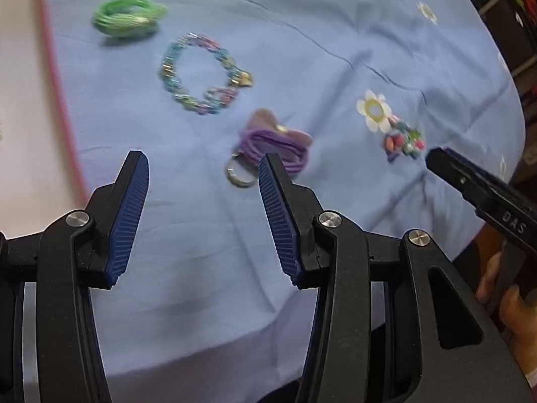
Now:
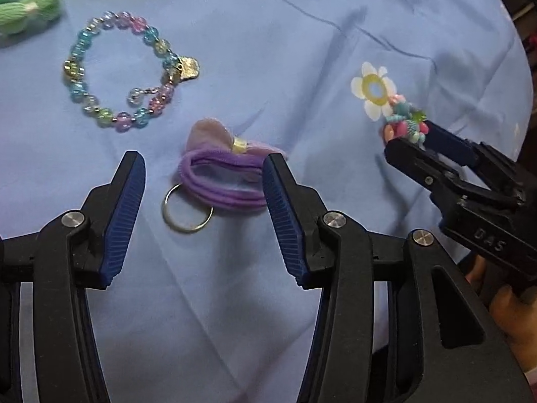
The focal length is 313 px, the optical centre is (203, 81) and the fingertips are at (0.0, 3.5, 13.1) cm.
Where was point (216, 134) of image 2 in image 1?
[268, 120]
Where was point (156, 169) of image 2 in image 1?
[222, 142]
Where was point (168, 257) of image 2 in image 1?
[229, 202]
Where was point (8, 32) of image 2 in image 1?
[117, 35]
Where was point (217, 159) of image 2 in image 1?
[268, 137]
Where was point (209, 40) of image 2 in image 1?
[261, 61]
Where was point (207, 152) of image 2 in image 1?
[262, 131]
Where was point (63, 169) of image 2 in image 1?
[159, 136]
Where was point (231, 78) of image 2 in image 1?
[274, 89]
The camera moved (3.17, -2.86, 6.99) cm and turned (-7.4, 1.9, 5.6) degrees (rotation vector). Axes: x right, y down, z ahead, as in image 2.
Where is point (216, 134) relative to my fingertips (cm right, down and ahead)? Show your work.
In image 1: (268, 120)
Lens distortion: small
Without the rotation = (268, 120) rotated by (7.4, -1.9, -5.6) degrees = (258, 73)
Parallax in y = 73 − 134 = -61 px
Pixels from centre = 73 − 81 = -8 px
Depth = (focal length × move down − pixels from centre × move ahead) / parallax = (313 × (-2.86) − (-8) × 6.99) / (-61) = (-895.18 − (-55.92)) / (-61) = -839.26 / (-61) = 13.8 cm
Right of the camera = (x − centre x) × depth / focal length = (216 − 203) × 13.8 / 313 = 0.6 cm
Down from the camera = (y − centre y) × depth / focal length = (134 − 81) × 13.8 / 313 = 2.3 cm
Offset = (right, down, depth) − fingertips = (0.6, 2.3, 13.8) − (0.0, 3.5, 13.1) = (0.6, -1.2, 0.7) cm
Between the fingers? maybe
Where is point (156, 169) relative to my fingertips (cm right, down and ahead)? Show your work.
In image 1: (222, 142)
Lens distortion: small
Without the rotation = (222, 142) rotated by (7.4, -1.9, -5.6) degrees = (215, 99)
Parallax in y = 99 − 169 = -70 px
Pixels from centre = 99 − 81 = 18 px
Depth = (focal length × move down − pixels from centre × move ahead) / parallax = (313 × (-2.86) − 18 × 6.99) / (-70) = (-895.18 − 125.82) / (-70) = -1021 / (-70) = 14.6 cm
Right of the camera ≈ -2.3 cm
Down from the camera ≈ 4.3 cm
Offset = (right, down, depth) − fingertips = (-2.3, 4.3, 14.6) − (0.0, 3.5, 13.1) = (-2.3, 0.8, 1.5) cm
Between the fingers? maybe
